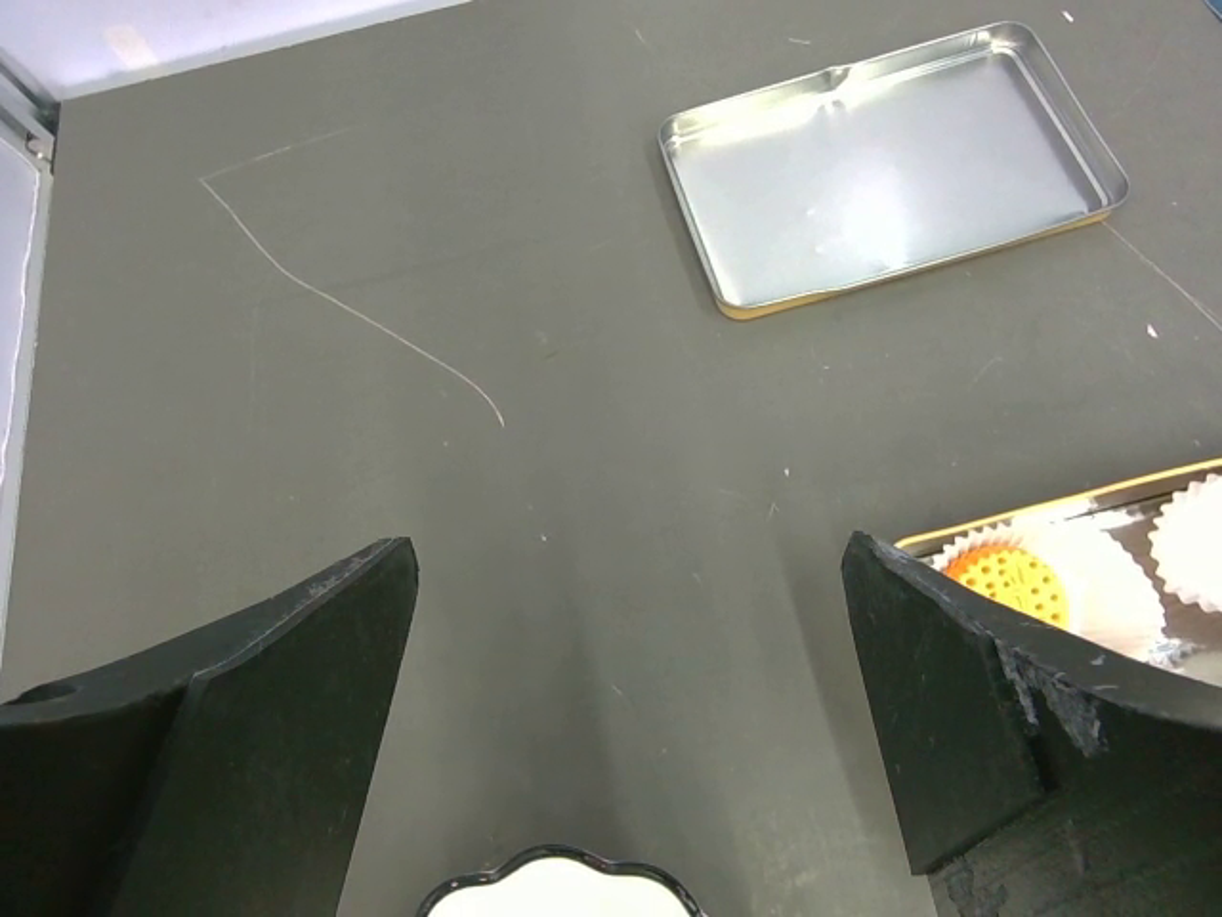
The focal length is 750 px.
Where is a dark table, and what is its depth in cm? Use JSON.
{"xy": [478, 574], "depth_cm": 31.4}
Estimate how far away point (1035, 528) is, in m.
0.269
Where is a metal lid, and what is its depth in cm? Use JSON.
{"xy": [888, 172], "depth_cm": 36.0}
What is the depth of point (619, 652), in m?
0.296
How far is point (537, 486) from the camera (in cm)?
32.5
